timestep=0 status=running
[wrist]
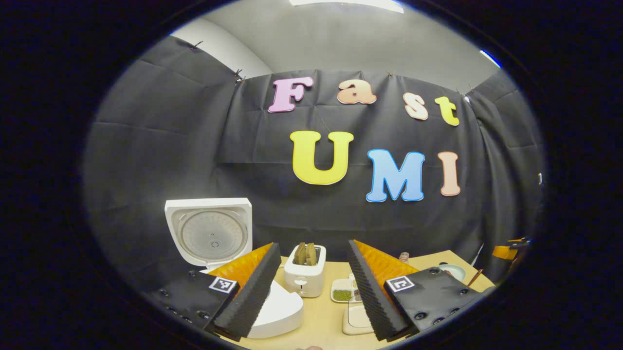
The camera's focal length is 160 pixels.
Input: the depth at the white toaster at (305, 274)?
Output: 16.1 inches.
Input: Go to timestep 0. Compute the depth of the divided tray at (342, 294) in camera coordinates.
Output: 17.1 inches.
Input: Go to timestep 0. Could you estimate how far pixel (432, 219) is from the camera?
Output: 27.7 inches.
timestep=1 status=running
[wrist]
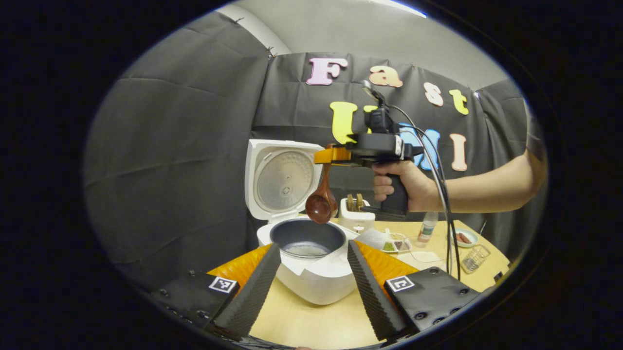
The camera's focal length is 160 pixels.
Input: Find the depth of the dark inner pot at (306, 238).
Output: 20.0 inches.
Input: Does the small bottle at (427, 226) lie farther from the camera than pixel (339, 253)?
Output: Yes.
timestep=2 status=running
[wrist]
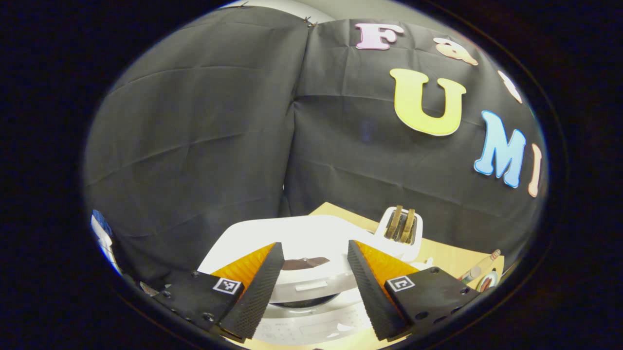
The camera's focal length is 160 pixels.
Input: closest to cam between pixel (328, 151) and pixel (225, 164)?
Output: Pixel (225, 164).
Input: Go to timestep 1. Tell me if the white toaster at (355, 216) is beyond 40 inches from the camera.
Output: No.
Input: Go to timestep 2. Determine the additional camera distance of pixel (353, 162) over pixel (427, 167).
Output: 6.0 inches.
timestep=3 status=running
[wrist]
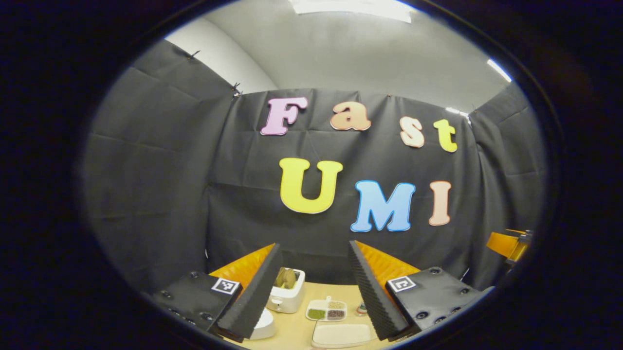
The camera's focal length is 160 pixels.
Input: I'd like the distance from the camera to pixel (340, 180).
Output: 27.3 inches.
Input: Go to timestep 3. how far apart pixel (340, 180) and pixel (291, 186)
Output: 8.9 inches.
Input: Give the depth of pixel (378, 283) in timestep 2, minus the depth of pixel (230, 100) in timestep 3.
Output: -29.1 inches.
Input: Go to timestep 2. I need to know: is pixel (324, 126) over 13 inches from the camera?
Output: Yes.
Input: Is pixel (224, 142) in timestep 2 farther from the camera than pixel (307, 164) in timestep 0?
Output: No.
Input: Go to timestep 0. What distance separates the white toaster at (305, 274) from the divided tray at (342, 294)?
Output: 8.5 inches.
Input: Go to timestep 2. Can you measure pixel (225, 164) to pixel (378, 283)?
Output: 23.5 inches.
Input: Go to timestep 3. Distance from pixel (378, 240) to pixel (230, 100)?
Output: 50.3 inches.
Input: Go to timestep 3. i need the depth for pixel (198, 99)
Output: 23.1 inches.
